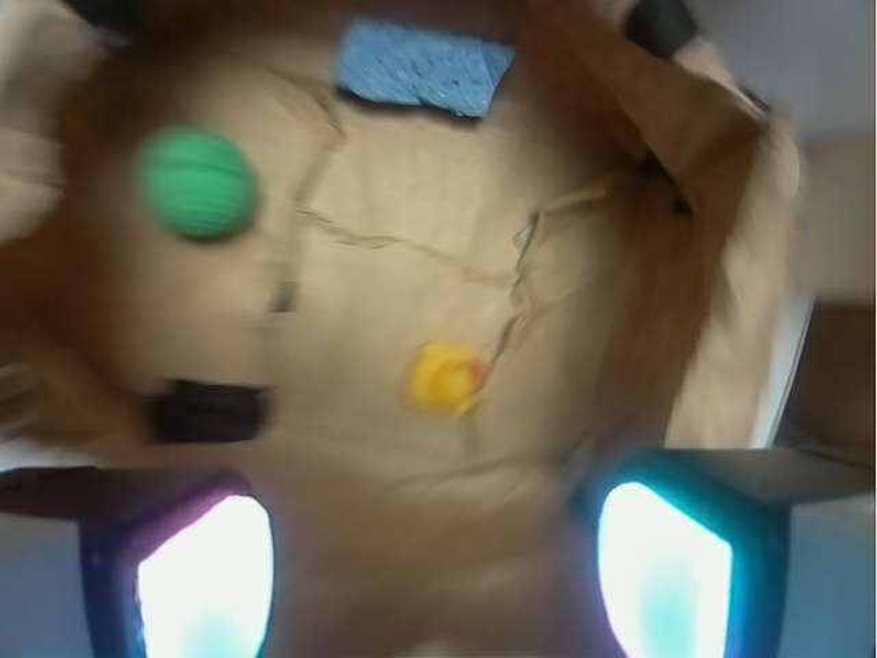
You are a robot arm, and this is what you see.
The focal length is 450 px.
If sunlight bounced off a mirror at the green textured ball and landed on the blue rectangular sponge, which way in the frame would the reflected light travel, right or left?
1) left 2) right
-> 2
If every pixel's y is replaced by the image height minus y, which side of the blue rectangular sponge does the green textured ball land on, left or right?
1) right 2) left
-> 2
